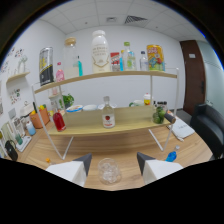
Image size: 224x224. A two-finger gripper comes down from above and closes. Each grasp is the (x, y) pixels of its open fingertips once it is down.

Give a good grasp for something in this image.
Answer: [[95, 175], [121, 169]]

